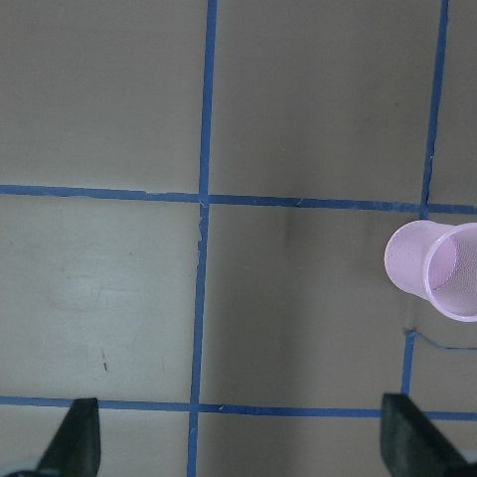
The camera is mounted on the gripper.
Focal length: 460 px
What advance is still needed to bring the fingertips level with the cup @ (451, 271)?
About 35.4 cm.

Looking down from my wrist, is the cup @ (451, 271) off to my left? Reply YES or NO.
NO.

